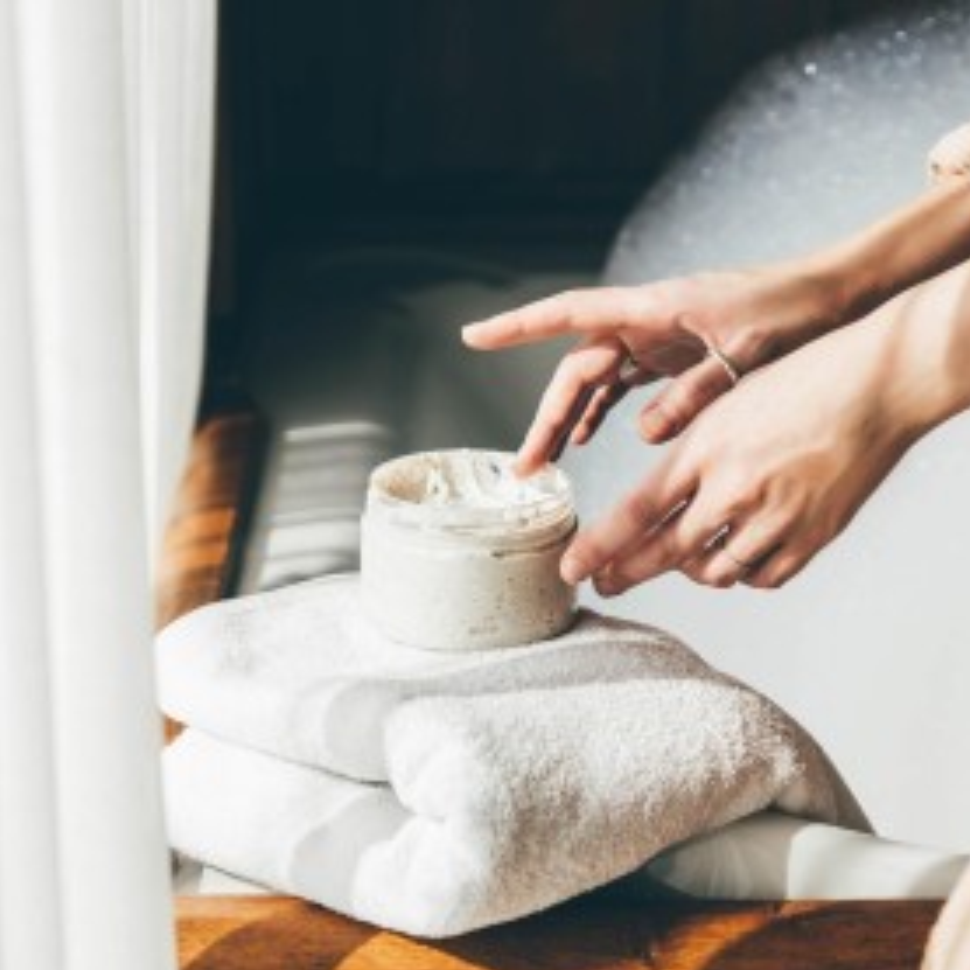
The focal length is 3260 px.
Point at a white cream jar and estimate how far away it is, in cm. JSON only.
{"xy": [467, 551], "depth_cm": 129.4}
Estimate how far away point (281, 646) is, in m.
1.331
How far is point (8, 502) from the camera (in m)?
0.925
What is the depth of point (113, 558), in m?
0.993
